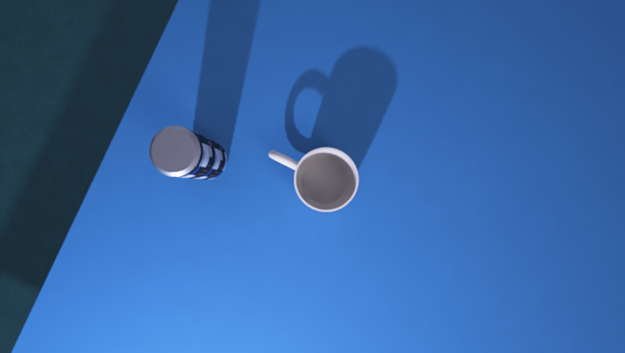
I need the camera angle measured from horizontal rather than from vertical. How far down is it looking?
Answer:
88°.
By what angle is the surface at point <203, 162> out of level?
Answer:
90°.
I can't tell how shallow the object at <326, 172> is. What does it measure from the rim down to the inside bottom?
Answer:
6.6 cm.
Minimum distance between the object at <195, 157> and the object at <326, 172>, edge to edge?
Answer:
6.0 cm.
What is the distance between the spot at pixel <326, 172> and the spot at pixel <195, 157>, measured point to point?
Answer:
19.0 cm.
